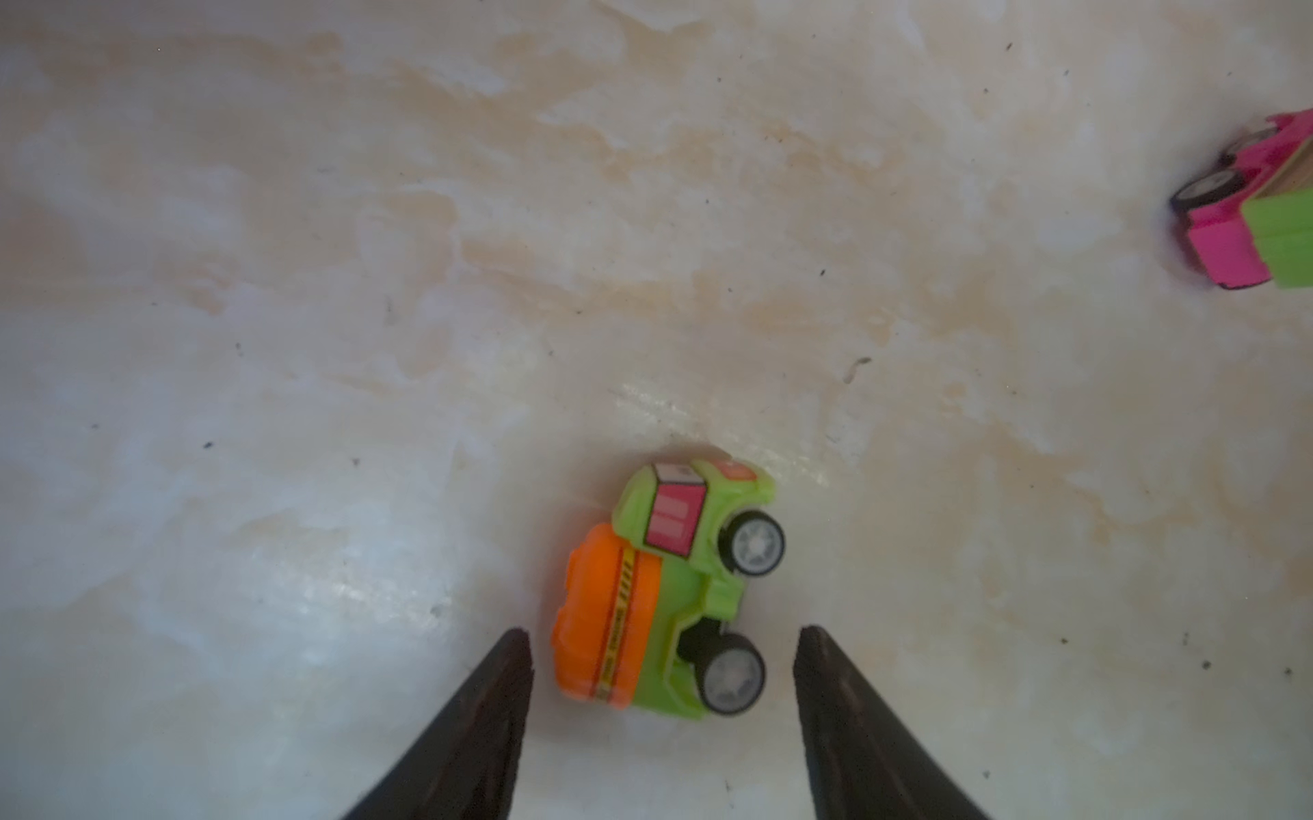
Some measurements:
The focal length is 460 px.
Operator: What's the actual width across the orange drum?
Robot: 16 mm
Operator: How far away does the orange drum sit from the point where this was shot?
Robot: 83 mm
